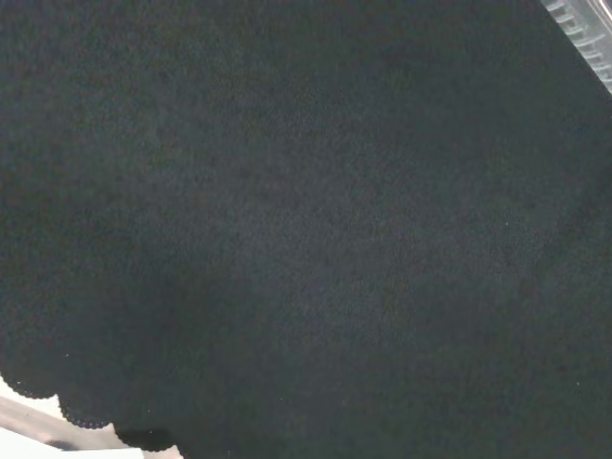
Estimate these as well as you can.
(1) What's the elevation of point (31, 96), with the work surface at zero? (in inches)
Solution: 0
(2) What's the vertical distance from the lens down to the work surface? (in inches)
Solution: 12
